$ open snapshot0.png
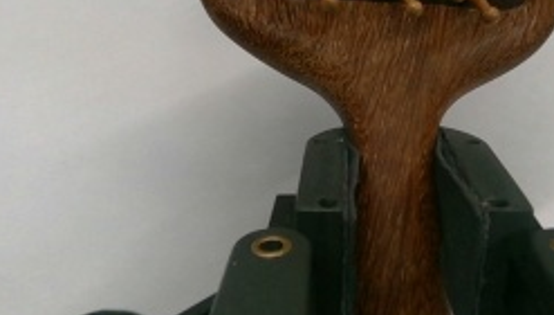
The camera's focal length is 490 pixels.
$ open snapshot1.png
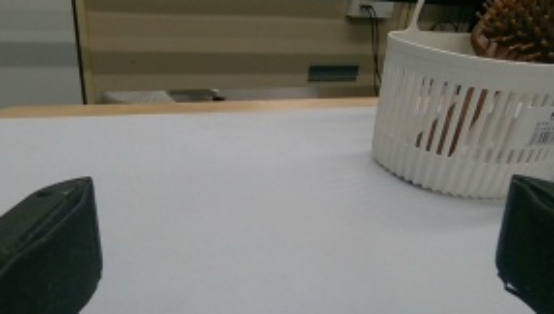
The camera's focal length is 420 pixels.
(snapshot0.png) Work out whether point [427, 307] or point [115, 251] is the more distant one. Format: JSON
{"value": "point [115, 251]"}

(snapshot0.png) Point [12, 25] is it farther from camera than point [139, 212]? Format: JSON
{"value": true}

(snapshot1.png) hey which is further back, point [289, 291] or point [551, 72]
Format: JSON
{"value": "point [551, 72]"}

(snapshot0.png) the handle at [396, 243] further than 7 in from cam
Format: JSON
{"value": false}

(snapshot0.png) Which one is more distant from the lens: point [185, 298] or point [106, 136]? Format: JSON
{"value": "point [106, 136]"}

